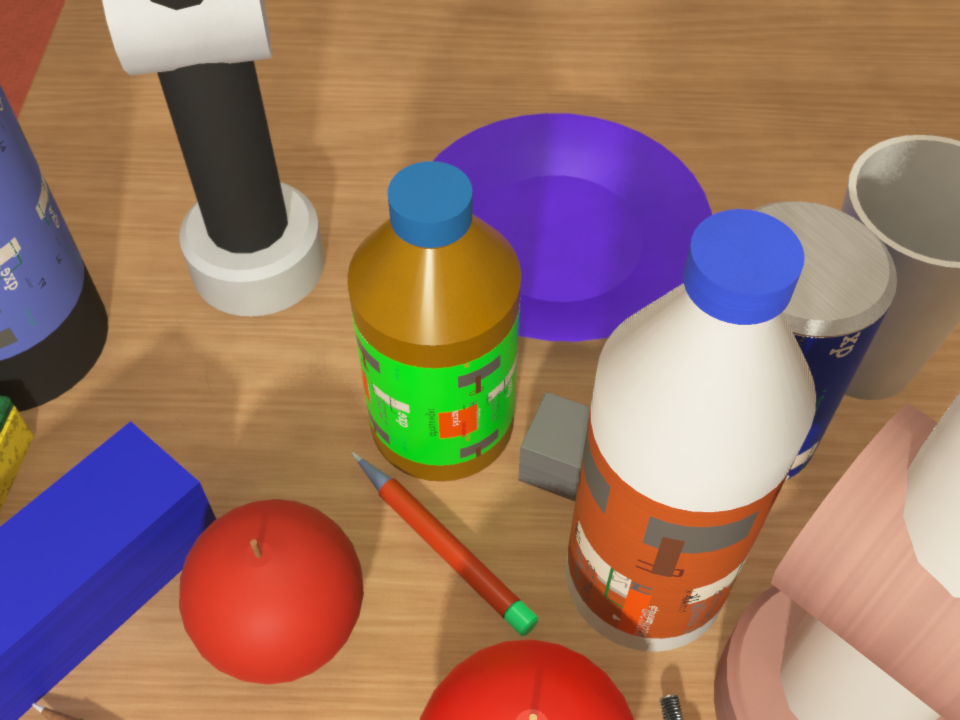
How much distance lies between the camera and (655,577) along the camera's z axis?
0.376m

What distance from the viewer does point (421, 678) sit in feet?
1.406

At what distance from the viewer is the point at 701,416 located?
1.003 feet

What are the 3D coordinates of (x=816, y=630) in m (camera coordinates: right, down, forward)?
(0.111, 0.090, 0.351)

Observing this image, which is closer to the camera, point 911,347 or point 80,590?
point 80,590

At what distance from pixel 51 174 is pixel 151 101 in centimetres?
7.5

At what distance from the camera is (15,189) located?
42.5 cm

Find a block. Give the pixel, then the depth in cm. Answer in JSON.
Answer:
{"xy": [555, 446], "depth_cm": 45.5}

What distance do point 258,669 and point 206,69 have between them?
9.16 inches

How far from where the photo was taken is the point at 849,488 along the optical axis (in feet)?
0.963

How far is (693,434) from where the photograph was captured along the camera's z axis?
12.17 inches

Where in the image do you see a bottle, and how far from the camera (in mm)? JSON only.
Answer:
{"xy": [436, 327], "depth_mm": 391}

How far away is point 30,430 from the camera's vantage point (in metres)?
0.488

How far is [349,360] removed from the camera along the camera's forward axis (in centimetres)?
51.8

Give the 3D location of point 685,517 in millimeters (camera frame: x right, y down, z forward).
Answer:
(65, 50, 336)

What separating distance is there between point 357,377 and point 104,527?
143 millimetres

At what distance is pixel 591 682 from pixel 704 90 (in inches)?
15.46

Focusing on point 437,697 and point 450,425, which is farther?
point 450,425

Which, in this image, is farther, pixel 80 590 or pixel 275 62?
pixel 275 62
